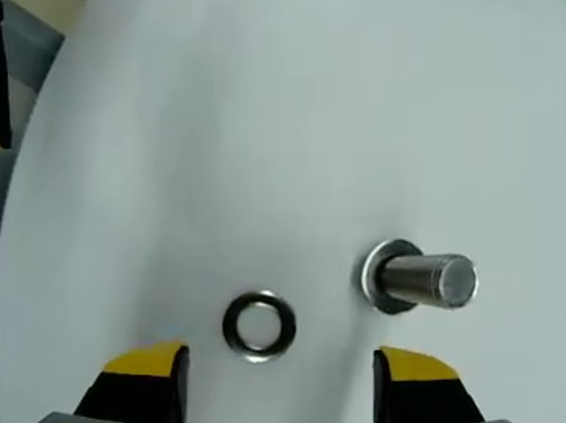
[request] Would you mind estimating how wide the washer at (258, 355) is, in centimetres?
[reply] 3.5 cm
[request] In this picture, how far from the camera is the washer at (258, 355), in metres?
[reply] 0.150 m
